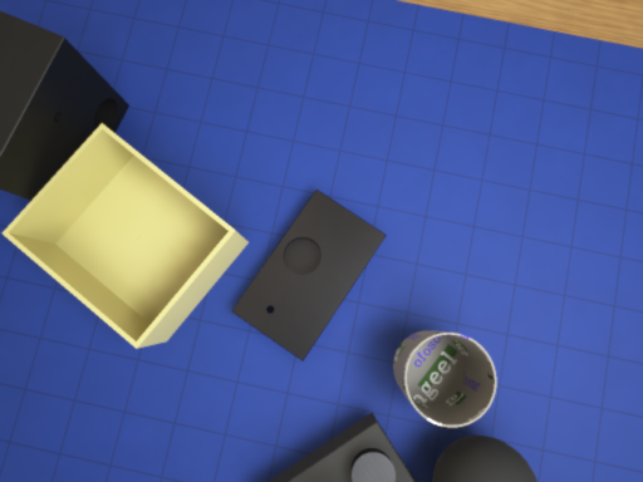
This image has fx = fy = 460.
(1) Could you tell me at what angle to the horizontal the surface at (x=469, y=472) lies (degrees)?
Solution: 49
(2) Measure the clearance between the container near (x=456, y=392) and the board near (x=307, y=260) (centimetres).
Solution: 5
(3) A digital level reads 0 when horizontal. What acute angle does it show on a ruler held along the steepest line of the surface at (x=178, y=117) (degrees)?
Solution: 0
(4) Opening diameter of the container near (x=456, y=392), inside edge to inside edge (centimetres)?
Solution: 5
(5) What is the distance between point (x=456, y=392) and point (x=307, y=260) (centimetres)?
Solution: 15
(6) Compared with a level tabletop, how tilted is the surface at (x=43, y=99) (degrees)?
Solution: 90
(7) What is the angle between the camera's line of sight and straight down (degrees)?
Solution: 8
